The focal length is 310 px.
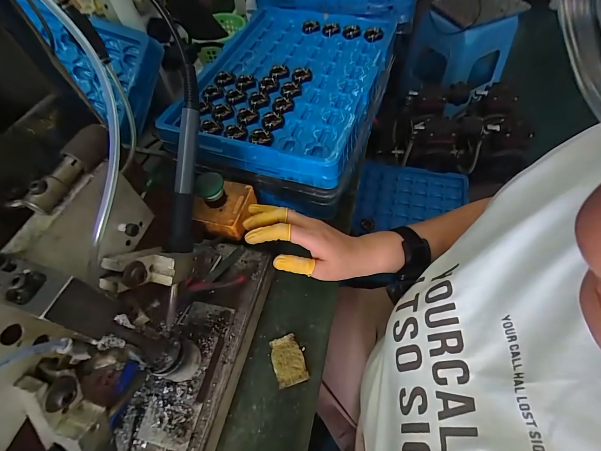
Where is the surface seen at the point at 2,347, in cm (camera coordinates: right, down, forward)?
(-14.0, 5.7, 14.1)

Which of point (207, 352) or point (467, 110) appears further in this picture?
point (467, 110)

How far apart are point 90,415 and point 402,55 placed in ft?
5.405

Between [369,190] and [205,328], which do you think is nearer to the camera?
[205,328]

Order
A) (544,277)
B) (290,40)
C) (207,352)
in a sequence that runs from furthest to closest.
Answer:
1. (290,40)
2. (207,352)
3. (544,277)

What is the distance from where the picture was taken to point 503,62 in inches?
53.63

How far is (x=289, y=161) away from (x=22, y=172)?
254 millimetres

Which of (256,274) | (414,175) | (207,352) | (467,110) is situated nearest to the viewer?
(207,352)

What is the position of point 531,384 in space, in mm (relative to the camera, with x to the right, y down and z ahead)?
(141, 98, 187)

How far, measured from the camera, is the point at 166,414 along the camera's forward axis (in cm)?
27.5

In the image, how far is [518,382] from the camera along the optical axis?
0.636 ft

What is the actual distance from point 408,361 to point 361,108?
339 millimetres

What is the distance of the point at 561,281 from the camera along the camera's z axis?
0.641 ft

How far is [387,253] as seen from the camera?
0.384 meters

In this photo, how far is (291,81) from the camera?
483 millimetres

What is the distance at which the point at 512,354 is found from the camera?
0.207 meters

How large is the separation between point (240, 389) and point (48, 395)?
0.704ft

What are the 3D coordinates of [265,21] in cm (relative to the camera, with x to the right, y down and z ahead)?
(-6.7, -39.1, 59.9)

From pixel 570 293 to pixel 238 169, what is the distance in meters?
0.369

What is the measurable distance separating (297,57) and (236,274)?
1.260ft

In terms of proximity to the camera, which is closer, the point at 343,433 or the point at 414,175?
the point at 343,433

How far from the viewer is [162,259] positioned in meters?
0.216

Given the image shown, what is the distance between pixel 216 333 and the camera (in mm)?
311
